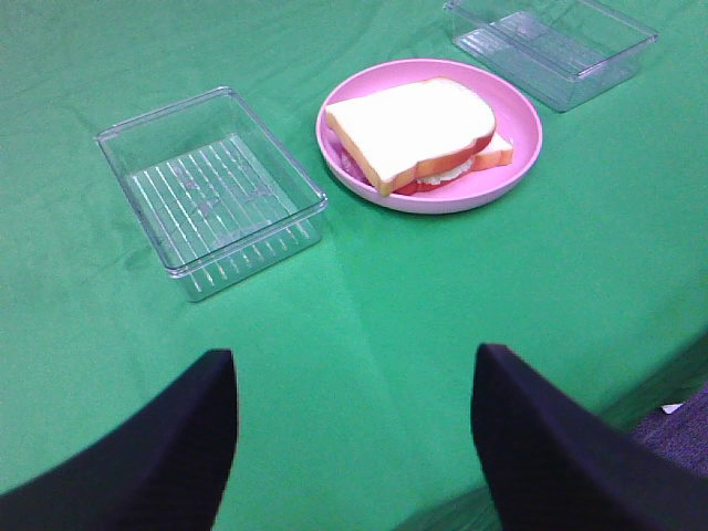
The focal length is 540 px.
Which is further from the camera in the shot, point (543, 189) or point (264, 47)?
point (264, 47)

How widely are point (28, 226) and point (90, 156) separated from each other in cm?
9.5

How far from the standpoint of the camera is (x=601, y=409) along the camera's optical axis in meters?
0.374

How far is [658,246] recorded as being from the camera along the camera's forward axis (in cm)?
45.6

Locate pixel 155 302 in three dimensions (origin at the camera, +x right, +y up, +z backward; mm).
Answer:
(-153, -48, -428)

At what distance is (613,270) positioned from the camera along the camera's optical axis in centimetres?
43.9

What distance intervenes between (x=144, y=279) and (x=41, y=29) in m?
0.462

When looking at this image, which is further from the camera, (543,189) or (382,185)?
(543,189)

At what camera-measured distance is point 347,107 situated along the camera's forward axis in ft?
1.663

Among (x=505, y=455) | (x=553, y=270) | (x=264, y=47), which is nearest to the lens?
(x=505, y=455)

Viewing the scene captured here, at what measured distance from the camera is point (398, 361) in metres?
0.391

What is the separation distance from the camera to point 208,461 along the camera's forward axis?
3.90 inches

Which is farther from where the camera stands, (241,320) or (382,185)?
(382,185)

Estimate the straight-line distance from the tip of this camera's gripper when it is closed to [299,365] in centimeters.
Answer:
27.8

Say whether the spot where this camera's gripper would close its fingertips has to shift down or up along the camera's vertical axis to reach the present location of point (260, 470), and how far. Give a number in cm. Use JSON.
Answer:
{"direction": "down", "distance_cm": 11.2}

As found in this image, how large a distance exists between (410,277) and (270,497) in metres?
0.191

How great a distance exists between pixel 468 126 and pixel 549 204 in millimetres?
99

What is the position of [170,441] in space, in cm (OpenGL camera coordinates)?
(-2.7, -3.0, -8.1)

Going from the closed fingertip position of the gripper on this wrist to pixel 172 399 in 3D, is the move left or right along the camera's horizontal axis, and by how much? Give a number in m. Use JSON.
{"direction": "left", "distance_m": 0.030}

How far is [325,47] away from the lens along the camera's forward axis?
26.17 inches

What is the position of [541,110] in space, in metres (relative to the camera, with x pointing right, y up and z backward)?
(0.199, 0.138, -0.575)

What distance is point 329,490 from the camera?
1.103 feet

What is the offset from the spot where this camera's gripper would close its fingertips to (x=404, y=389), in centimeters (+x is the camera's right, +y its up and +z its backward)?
(3.6, -7.1, -25.6)

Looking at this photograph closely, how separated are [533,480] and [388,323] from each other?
1.061 feet

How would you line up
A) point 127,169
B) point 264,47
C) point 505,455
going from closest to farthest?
point 505,455 → point 127,169 → point 264,47

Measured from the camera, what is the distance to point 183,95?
23.82 inches

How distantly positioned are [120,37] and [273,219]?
38.5cm
